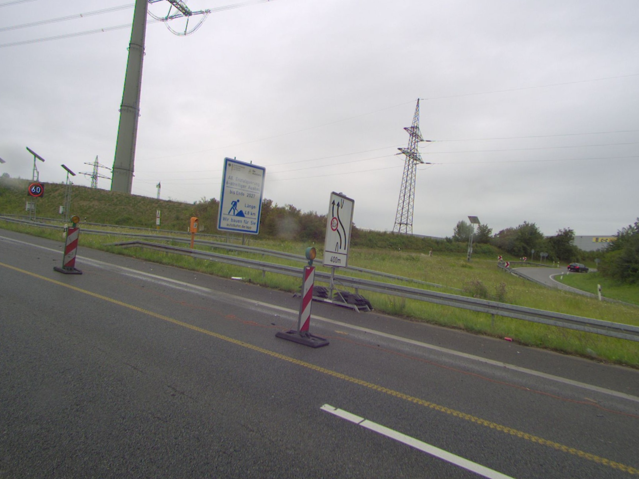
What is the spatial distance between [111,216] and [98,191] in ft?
28.6

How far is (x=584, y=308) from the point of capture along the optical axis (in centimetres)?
1461

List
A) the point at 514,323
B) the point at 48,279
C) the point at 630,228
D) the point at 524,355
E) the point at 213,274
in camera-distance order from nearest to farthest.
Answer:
the point at 524,355 < the point at 48,279 < the point at 514,323 < the point at 213,274 < the point at 630,228

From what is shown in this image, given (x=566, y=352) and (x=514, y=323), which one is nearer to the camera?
(x=566, y=352)

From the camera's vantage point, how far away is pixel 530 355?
24.6ft

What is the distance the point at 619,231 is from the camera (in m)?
51.7

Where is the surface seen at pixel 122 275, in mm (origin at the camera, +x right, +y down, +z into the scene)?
(-5672, 1005, 11405)

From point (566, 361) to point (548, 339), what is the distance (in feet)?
5.00

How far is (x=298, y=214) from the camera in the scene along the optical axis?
69.7 meters

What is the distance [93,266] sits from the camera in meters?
12.8

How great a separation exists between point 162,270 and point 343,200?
738cm

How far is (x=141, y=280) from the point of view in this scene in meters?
10.9

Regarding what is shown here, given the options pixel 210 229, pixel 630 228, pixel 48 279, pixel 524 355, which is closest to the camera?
pixel 524 355

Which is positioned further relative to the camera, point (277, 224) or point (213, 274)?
point (277, 224)

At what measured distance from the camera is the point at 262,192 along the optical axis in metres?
25.5

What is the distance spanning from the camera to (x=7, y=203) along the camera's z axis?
63438mm

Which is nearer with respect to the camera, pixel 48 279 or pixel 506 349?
pixel 506 349

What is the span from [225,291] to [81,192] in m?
66.2

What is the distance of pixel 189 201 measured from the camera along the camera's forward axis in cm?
6706

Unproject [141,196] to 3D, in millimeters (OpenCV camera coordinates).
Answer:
(-29650, -6844, 66555)

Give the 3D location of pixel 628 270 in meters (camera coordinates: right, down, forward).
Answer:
(30.71, 3.00, 38.55)

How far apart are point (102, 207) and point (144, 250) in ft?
166

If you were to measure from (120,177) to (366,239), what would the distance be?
163ft
